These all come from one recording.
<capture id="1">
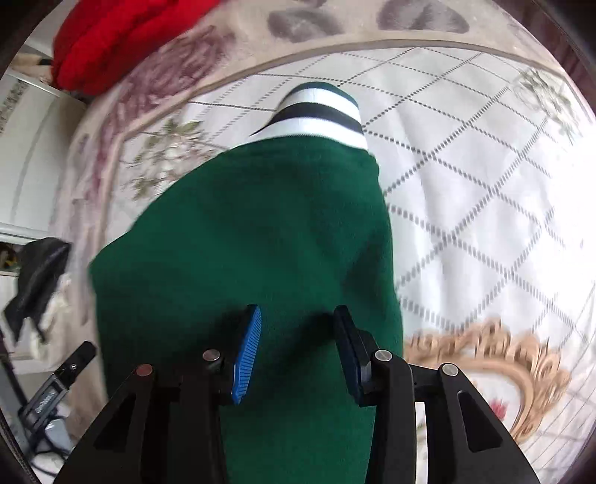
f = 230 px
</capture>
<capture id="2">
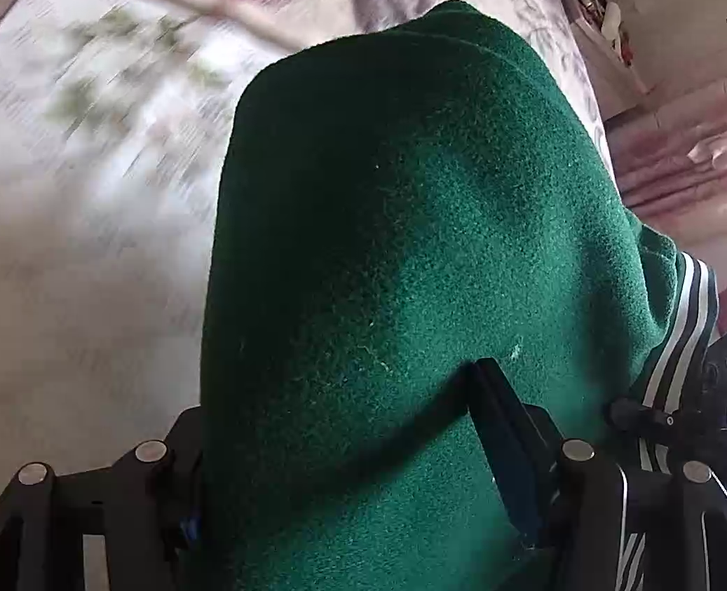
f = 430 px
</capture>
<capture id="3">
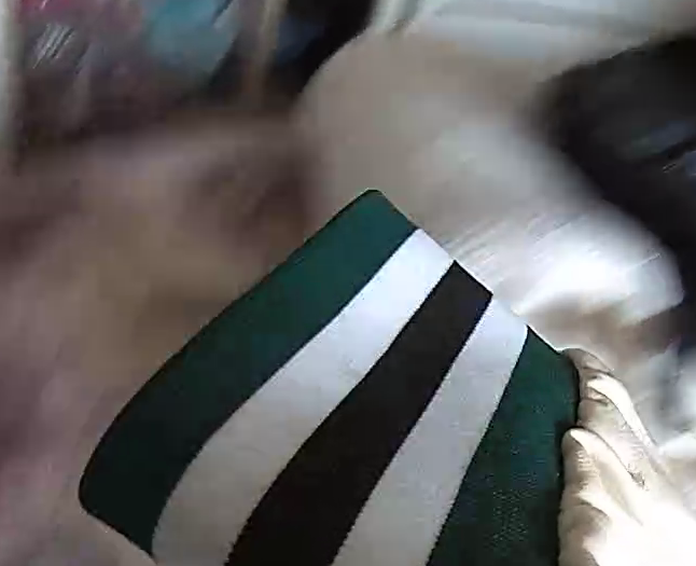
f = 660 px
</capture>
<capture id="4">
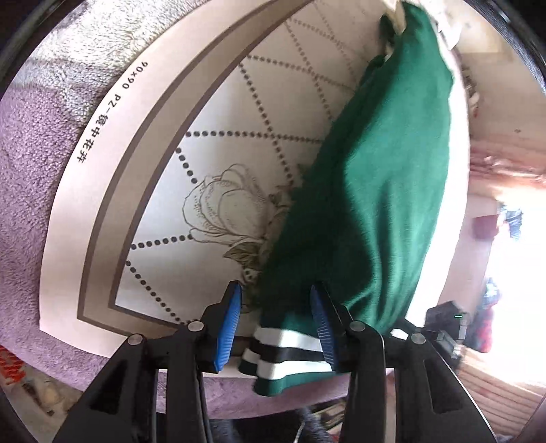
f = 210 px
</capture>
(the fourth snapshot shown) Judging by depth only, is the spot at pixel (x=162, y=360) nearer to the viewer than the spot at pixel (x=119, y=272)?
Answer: yes
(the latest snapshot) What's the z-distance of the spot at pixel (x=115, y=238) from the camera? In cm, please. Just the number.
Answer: 9.2
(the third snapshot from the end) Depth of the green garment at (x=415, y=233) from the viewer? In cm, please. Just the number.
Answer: 9.1
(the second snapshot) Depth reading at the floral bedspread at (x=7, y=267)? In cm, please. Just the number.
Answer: 16.3
